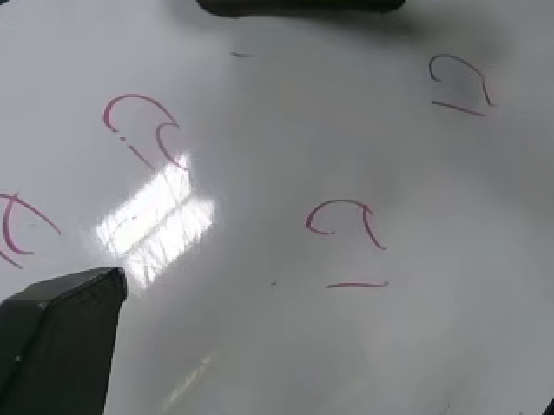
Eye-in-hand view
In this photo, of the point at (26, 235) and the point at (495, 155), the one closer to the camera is the point at (26, 235).
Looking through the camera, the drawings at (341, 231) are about 8.9 inches away.
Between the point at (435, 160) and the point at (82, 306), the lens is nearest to the point at (82, 306).
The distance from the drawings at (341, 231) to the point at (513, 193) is 2.9 inches.
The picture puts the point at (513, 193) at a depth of 9.9 inches.
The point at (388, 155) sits 9.5 inches from the camera.
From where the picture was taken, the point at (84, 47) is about 8.7 inches away.
